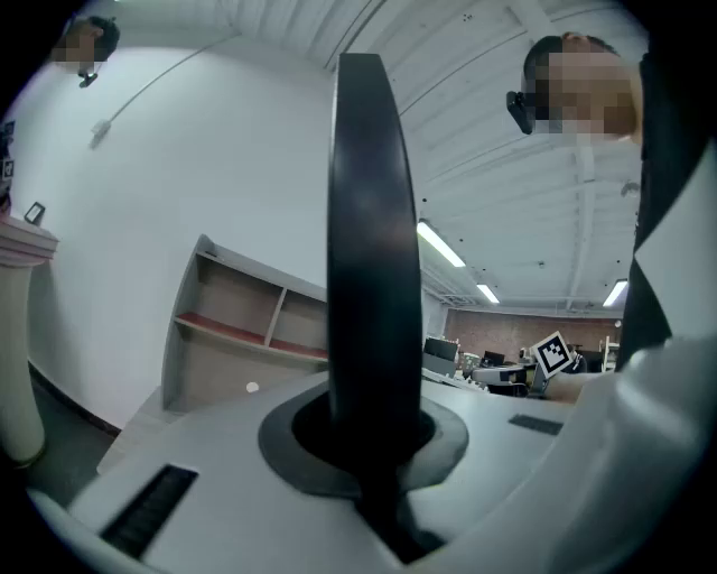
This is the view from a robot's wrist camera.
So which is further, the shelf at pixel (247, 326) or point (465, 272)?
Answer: Point (465, 272) lies farther out.
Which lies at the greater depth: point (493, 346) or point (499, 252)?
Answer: I'd go with point (493, 346).
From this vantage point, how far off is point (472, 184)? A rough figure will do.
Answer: Estimated at 5 feet.
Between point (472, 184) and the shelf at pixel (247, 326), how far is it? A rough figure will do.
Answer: Straight line: 7 feet.
